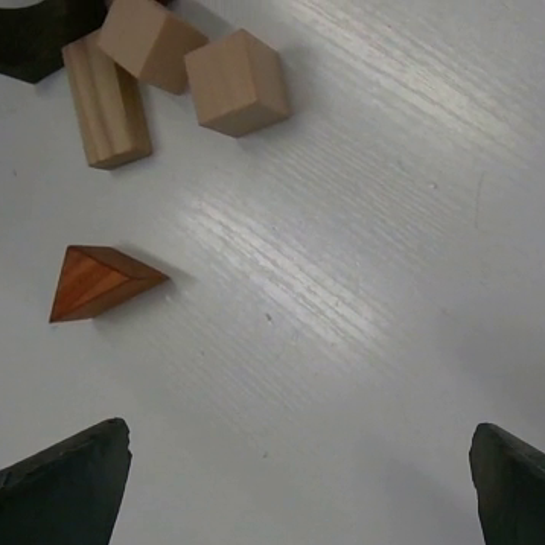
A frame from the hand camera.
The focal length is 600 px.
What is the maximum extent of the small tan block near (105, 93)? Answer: 6.0 cm
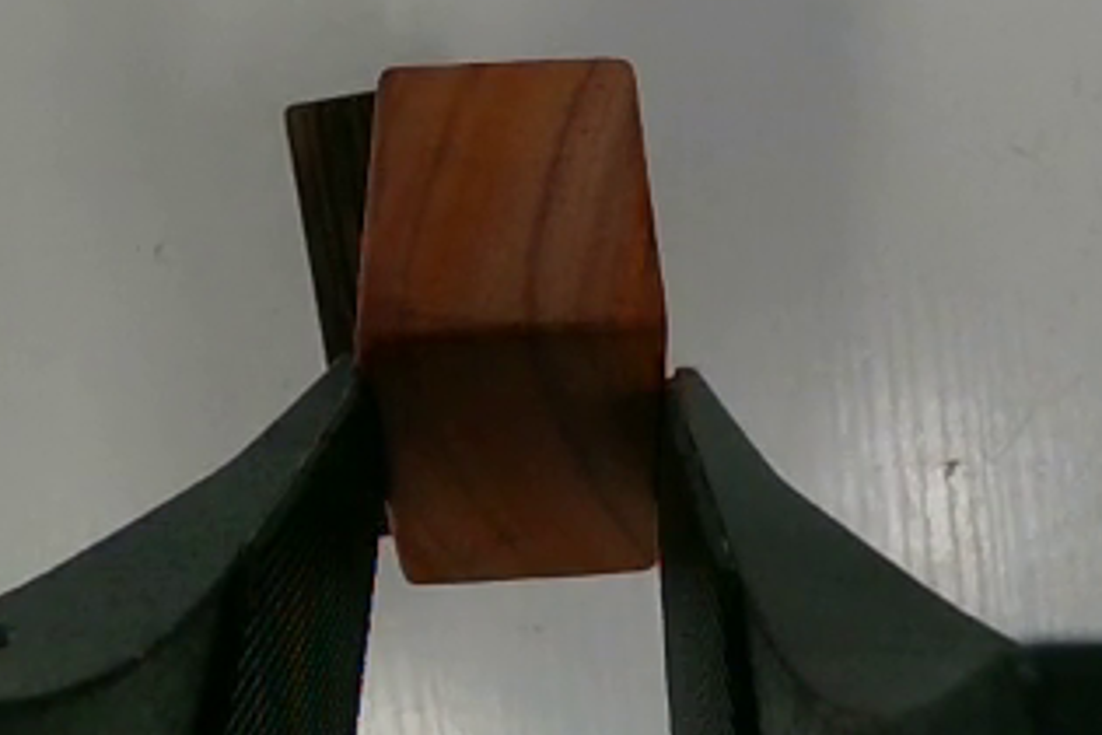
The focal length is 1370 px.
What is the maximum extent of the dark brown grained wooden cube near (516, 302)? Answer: 5.8 cm
